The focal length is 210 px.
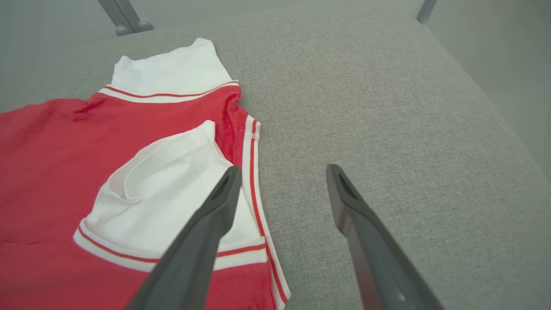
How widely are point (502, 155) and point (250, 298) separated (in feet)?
0.92

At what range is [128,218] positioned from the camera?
180mm

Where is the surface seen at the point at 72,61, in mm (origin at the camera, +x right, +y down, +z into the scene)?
(-300, -138, 304)

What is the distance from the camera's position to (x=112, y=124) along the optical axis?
0.23 metres

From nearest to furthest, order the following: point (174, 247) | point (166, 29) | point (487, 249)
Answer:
point (174, 247) < point (487, 249) < point (166, 29)

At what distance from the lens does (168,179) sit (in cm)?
19.3

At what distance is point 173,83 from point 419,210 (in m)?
0.29

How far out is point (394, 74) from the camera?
10.33 inches

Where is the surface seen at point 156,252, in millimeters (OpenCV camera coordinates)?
(-95, 81, 171)

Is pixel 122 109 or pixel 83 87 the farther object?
pixel 83 87

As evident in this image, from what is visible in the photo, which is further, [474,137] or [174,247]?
[474,137]

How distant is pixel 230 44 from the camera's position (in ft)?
0.98

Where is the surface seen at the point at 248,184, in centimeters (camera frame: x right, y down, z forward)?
(-2.4, 2.8, 19.1)

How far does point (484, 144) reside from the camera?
216 millimetres

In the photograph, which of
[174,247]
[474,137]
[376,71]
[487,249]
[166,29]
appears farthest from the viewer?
[166,29]

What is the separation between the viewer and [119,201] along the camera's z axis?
0.591 feet

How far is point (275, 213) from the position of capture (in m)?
0.19

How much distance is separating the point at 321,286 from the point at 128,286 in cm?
15.3

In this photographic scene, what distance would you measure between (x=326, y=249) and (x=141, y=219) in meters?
0.16

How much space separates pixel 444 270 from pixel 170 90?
320 millimetres

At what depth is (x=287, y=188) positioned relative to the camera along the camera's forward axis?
0.638ft

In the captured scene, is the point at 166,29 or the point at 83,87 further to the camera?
the point at 166,29

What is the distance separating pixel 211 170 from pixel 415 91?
24.9 cm
